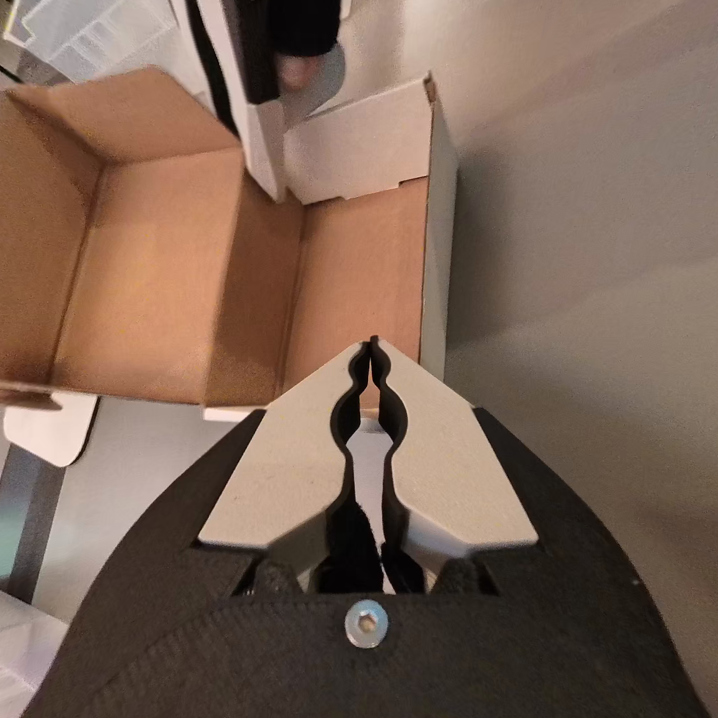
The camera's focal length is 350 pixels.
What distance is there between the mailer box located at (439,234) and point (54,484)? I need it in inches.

About 15.3 inches.

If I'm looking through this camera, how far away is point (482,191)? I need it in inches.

About 7.6 inches.

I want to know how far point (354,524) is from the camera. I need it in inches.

About 6.8 inches.

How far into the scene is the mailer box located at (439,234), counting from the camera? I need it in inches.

About 6.6 inches.

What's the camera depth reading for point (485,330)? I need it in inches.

About 6.8 inches.

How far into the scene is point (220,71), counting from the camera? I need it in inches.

About 7.4 inches.

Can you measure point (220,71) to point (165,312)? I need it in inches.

About 4.8 inches.

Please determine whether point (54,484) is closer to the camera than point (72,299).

No.

